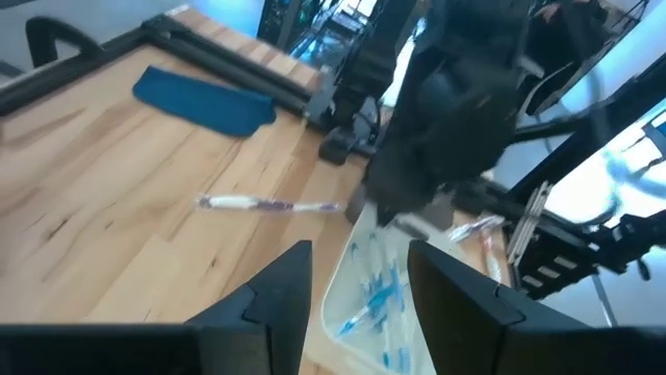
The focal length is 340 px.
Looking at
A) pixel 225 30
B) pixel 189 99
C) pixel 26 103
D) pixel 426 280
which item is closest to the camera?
pixel 426 280

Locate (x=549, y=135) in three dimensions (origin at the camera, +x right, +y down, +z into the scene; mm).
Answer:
(336, -86, 523)

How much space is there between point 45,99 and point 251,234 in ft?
1.059

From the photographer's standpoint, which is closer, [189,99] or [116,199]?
[116,199]

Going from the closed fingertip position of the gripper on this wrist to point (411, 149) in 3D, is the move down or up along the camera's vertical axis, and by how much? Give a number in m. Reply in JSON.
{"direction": "up", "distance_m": 0.056}

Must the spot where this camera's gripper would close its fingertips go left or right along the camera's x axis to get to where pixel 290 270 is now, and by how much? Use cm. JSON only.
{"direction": "left", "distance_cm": 2.1}

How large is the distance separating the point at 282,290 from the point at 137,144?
0.457m

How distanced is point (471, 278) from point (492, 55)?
0.792 feet

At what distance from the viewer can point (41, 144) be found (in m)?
0.391

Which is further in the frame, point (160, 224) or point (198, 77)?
point (198, 77)

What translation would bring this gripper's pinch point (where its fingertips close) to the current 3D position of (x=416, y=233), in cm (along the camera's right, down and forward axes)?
(9.6, 3.7, 33.1)

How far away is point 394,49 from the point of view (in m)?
0.499

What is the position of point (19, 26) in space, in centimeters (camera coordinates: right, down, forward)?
(-149.5, -77.6, 158.5)

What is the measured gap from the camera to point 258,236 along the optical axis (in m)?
0.422

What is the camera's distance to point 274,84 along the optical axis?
62.4 cm

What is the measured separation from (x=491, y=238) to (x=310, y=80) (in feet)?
1.501

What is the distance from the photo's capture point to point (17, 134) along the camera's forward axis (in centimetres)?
38.8

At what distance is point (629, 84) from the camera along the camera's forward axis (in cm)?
45.9

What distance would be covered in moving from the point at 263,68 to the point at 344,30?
216.3 centimetres

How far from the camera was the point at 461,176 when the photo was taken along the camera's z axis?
0.262 meters

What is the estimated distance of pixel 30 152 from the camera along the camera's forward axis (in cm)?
38.0

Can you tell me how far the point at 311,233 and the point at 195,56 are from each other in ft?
1.264

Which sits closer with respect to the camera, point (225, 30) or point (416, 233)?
point (416, 233)

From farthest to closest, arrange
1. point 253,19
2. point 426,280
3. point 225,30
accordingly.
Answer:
point 253,19, point 225,30, point 426,280

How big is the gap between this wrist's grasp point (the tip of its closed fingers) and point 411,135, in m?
0.214

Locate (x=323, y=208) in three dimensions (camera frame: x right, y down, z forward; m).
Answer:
(-0.018, 0.026, 0.493)

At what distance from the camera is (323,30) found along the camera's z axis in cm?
253.3
